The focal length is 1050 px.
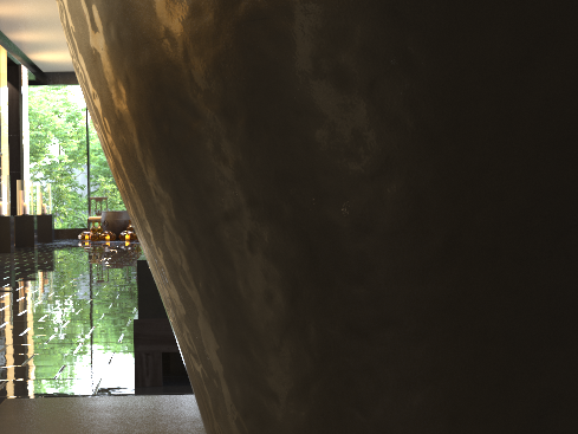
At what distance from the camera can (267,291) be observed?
27 cm

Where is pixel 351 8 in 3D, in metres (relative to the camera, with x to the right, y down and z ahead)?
(0.01, -0.04, 0.23)

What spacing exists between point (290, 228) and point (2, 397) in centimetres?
395

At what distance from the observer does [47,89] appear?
32.3 meters

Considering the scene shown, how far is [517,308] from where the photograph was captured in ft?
0.78

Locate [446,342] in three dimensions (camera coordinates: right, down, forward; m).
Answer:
(0.04, 0.03, 0.25)

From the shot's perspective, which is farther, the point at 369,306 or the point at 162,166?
the point at 162,166

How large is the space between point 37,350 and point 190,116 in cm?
529

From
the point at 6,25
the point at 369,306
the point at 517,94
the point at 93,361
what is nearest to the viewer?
the point at 517,94

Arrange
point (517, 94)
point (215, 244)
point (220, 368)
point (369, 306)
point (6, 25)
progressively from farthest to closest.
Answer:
1. point (6, 25)
2. point (220, 368)
3. point (215, 244)
4. point (369, 306)
5. point (517, 94)

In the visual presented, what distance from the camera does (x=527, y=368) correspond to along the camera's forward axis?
9.6 inches

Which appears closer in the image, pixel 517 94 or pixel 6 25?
pixel 517 94

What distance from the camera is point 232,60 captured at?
245 millimetres

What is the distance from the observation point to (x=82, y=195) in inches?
1276

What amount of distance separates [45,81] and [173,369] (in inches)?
919

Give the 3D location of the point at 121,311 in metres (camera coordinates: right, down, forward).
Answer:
(-1.19, 0.67, 7.35)

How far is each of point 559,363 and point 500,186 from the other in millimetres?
44

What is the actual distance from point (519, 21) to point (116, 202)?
29.8m

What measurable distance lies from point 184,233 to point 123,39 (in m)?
0.05

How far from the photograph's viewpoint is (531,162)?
226 millimetres

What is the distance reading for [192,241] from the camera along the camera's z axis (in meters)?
0.28

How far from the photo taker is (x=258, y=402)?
0.94ft

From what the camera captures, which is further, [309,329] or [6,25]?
[6,25]
